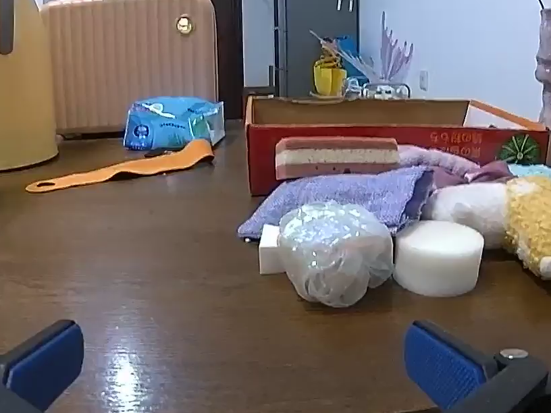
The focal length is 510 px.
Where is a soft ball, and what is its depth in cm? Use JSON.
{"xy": [331, 254], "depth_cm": 27.4}
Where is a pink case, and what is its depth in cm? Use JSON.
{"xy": [130, 54], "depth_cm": 75.8}
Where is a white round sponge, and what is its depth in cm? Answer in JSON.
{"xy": [437, 257], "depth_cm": 28.9}
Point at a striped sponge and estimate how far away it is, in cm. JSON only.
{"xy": [335, 154], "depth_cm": 40.2}
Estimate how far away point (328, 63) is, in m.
2.973
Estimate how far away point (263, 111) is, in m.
0.681
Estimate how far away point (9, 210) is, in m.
0.465
